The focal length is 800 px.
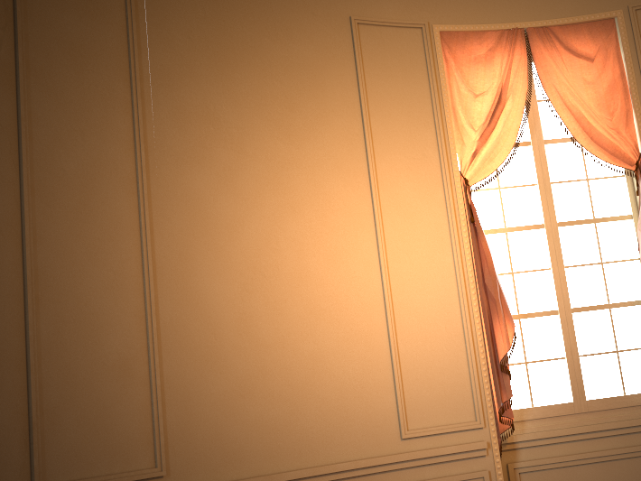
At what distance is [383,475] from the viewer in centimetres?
475

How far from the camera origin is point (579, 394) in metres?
5.28

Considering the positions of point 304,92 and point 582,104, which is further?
point 582,104

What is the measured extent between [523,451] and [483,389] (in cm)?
57

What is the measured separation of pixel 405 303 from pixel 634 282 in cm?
171

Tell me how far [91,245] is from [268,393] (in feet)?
4.18

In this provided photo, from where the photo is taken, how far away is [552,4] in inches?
225

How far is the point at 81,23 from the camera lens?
4280mm

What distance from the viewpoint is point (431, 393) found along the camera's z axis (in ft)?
16.3

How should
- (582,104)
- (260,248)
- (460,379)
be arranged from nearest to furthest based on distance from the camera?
(260,248) < (460,379) < (582,104)

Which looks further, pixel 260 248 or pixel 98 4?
pixel 260 248

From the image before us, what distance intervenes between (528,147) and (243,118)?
2.12 meters

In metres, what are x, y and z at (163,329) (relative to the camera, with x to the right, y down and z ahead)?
(-0.80, 0.46, 4.21)

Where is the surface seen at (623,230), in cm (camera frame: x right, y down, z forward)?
(216, -7, 555)

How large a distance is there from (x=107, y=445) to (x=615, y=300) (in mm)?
3486

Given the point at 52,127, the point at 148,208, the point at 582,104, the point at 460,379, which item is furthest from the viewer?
the point at 582,104

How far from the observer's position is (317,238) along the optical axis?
16.3ft

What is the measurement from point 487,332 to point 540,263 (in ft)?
2.52

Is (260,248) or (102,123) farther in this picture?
(260,248)

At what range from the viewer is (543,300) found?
545cm

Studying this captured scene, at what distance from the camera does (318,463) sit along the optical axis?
4587 mm

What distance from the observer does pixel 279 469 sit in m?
4.45

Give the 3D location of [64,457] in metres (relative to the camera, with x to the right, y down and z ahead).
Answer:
(-1.11, 0.96, 3.63)
